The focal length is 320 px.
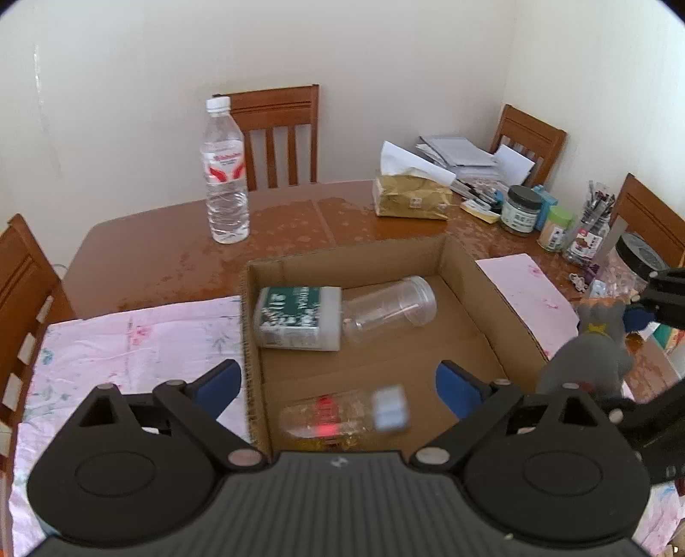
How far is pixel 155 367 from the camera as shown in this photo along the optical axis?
0.972ft

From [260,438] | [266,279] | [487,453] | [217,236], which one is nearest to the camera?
[487,453]

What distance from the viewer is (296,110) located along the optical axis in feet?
3.342

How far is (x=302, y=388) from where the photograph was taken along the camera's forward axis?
28.4 centimetres

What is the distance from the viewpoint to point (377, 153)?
4.185ft

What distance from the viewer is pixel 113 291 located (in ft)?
1.256

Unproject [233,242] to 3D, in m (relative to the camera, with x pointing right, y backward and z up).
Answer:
(-0.162, -0.470, 0.070)

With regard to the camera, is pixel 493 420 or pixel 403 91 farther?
pixel 403 91

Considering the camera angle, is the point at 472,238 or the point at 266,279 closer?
the point at 266,279

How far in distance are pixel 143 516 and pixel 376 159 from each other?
55.35 inches

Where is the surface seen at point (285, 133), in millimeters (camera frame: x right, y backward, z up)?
(-196, -1071, 572)

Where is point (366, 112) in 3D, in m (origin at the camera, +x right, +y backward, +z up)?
(0.110, -1.143, 0.703)

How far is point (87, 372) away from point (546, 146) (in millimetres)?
1521

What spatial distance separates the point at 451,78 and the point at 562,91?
494 mm

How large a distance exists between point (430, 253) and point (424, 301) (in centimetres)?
9.8

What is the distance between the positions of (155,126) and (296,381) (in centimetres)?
112.7

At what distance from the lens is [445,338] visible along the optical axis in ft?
1.093

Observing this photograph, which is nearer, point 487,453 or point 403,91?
point 487,453

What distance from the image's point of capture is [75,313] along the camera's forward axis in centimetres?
34.5

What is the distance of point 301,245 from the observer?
47.0 cm

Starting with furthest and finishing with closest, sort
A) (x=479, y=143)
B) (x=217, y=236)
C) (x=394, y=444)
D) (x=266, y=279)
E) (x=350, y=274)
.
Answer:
(x=479, y=143), (x=217, y=236), (x=350, y=274), (x=266, y=279), (x=394, y=444)

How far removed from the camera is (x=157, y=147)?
975 millimetres

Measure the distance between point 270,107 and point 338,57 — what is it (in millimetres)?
326
